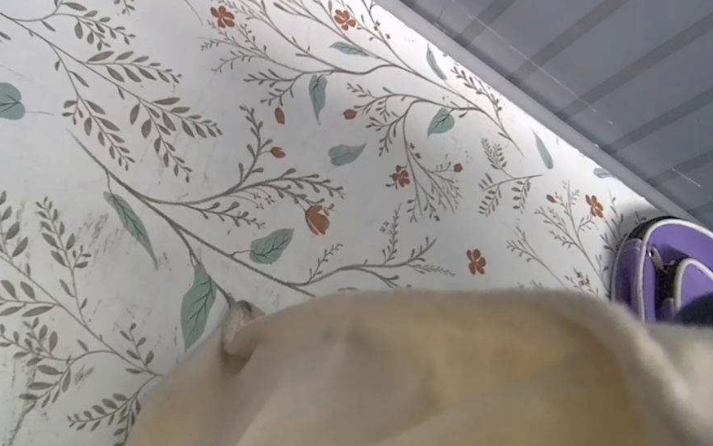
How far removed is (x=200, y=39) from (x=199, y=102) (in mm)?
40

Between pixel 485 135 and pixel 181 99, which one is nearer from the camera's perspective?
pixel 181 99

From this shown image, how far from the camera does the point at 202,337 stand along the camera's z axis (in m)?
0.249

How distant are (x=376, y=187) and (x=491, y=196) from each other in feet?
0.329

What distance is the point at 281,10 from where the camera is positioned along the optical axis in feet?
1.167

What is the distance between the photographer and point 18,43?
24.6cm

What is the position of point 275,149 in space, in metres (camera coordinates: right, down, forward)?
(-0.048, -0.039, 0.313)

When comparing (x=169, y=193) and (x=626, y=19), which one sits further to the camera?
(x=626, y=19)

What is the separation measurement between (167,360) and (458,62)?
31.0cm

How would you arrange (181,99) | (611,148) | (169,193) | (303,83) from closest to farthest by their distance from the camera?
(169,193)
(181,99)
(303,83)
(611,148)

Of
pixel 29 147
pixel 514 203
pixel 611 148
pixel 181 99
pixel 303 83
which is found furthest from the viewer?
pixel 611 148

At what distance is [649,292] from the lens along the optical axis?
43.5 centimetres

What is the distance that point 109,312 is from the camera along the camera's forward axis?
8.97 inches

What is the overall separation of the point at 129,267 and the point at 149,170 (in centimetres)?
5.0

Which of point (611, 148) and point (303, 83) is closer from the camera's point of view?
point (303, 83)

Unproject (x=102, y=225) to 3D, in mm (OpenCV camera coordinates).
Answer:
(-119, 1, 239)

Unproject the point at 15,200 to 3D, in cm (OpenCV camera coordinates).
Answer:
(-15.2, -1.0, 22.0)

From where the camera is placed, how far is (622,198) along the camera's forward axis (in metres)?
0.499

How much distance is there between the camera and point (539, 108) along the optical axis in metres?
0.485

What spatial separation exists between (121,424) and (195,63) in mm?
186

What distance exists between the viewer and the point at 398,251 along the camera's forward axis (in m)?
0.341

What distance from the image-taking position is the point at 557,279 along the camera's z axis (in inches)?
16.39

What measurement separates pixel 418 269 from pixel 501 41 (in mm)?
220
